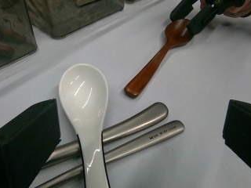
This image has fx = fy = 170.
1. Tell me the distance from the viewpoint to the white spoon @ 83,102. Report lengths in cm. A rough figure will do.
15 centimetres
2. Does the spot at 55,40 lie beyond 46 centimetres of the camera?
No
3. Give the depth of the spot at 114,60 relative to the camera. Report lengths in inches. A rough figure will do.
8 inches
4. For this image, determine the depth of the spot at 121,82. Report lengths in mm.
184 millimetres
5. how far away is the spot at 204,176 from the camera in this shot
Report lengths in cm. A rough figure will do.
13 centimetres
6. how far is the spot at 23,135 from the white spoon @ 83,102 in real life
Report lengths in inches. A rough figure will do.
3 inches
